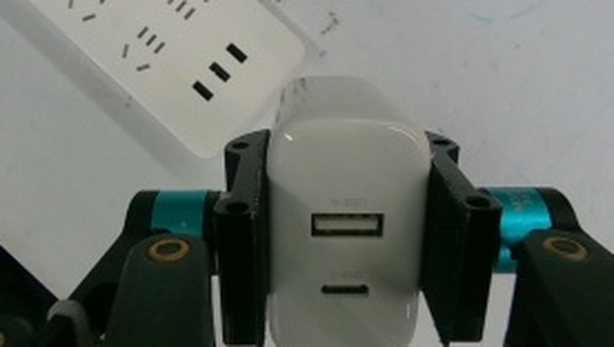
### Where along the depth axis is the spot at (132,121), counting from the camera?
That's 29.4 cm.

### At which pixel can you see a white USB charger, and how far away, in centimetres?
(348,232), 9.4 cm

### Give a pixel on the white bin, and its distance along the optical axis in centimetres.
This image doesn't seem to have a white bin in it.

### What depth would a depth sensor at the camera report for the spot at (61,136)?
Somewhere near 29.4 cm.

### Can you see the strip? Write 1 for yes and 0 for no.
1

